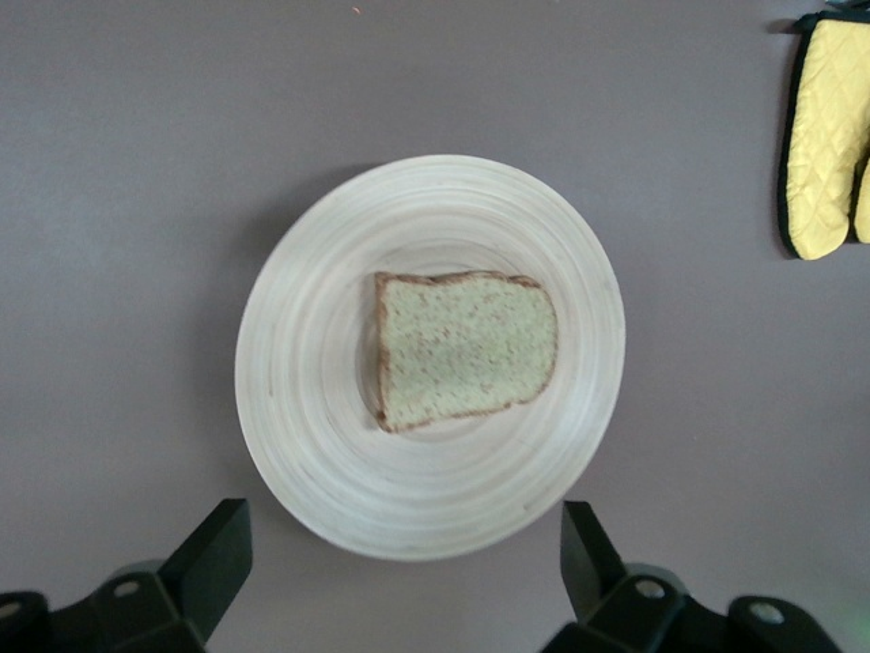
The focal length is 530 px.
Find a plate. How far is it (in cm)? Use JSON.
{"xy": [439, 490], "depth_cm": 42.2}
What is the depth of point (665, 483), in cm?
54.6
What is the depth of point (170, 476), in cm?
36.2
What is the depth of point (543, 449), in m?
0.443
